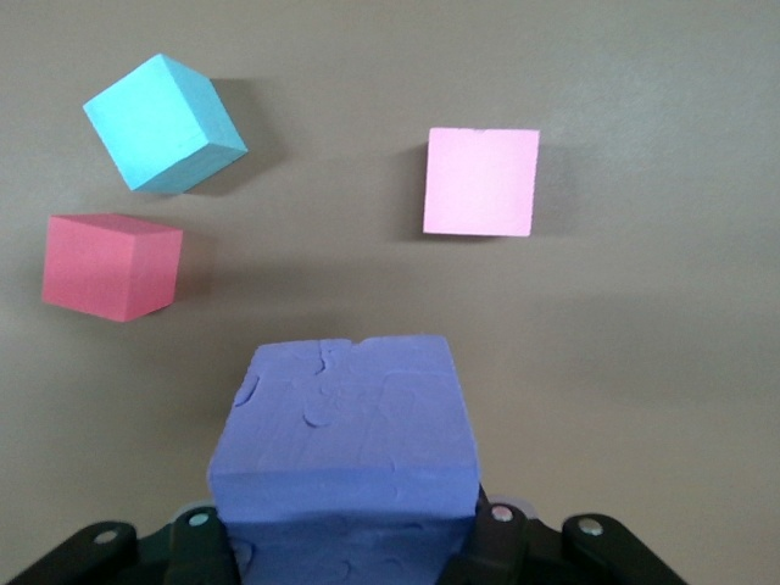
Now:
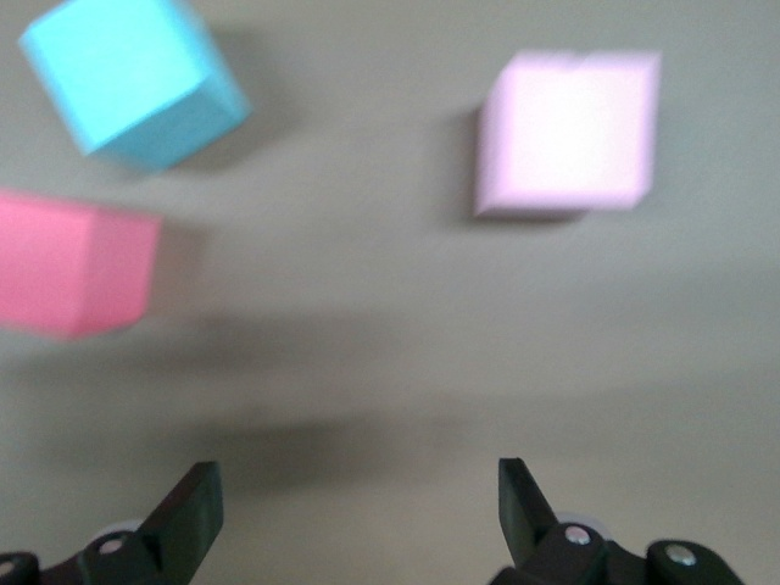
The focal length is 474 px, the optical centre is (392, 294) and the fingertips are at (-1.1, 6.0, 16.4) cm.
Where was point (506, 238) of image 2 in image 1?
[446, 249]
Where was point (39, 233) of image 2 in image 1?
[100, 250]
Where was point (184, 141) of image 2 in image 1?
[199, 173]
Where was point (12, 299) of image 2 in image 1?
[84, 293]
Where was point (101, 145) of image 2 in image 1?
[140, 185]
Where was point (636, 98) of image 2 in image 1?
[526, 159]
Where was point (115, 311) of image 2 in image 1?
[153, 299]
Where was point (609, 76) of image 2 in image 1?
[507, 140]
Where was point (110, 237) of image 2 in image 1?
[148, 249]
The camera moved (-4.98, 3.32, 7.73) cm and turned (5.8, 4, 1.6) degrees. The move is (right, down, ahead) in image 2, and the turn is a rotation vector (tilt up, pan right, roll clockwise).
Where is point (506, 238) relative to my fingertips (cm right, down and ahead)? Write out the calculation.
Match in image 1: (446, 249)
Lens distortion: small
Corrected for the turn = (446, 249) rotated by (-5.8, -4, -1.6) degrees = (412, 296)
Parallax in x = 412 − 506 = -94 px
Pixels from centre = 412 − 392 = 20 px
Depth = (focal length × move right − pixels from centre × move ahead) / parallax = (474 × (-4.98) − 20 × 7.73) / (-94) = (-2360.52 − 154.6) / (-94) = -2515.12 / (-94) = 26.8 cm
Right of the camera = (x − centre x) × depth / focal length = (506 − 392) × 26.8 / 474 = 6.4 cm
Down from the camera = (y − centre y) × depth / focal length = (238 − 294) × 26.8 / 474 = -3.2 cm
From the fingertips = (right, down, depth) − fingertips = (6.4, -3.2, 26.8) − (-1.1, 6.0, 16.4) = (7.5, -9.2, 10.4) cm
Is that point where the fingertips would close? no
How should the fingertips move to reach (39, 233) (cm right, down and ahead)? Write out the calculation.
Match in image 1: (100, 250)
Lens distortion: small
Corrected for the turn = (100, 250) rotated by (-5.8, -4, -1.6) degrees = (53, 306)
Parallax in y = 306 − 233 = 73 px
Pixels from centre = 306 − 294 = 12 px
Depth = (focal length × move down − pixels from centre × move ahead) / parallax = (474 × 3.32 − 12 × 7.73) / 73 = (1573.68 − 92.76) / 73 = 1480.92 / 73 = 20.3 cm
Right of the camera ≈ -15.4 cm
Down from the camera ≈ -2.7 cm
From the fingertips = (right, down, depth) − fingertips = (-15.4, -2.7, 20.3) − (-1.1, 6.0, 16.4) = (-14.3, -8.7, 3.9) cm
Is that point where the fingertips would close? no
